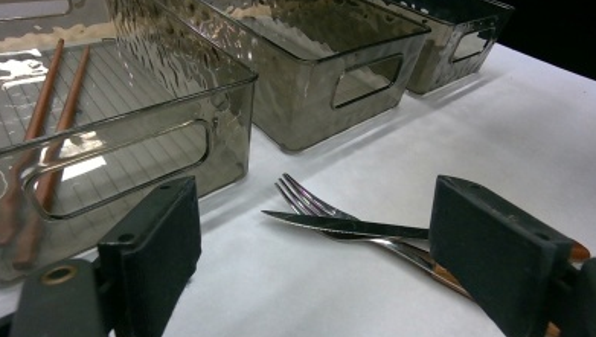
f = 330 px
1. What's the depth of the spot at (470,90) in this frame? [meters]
~0.389 m
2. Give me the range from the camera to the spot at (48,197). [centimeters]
~18.5 cm
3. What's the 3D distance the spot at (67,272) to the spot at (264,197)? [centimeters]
~16.2 cm
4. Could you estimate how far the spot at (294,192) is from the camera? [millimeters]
~219 mm
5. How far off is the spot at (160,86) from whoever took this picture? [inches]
~11.7 in
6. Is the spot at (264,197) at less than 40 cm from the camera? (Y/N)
Y
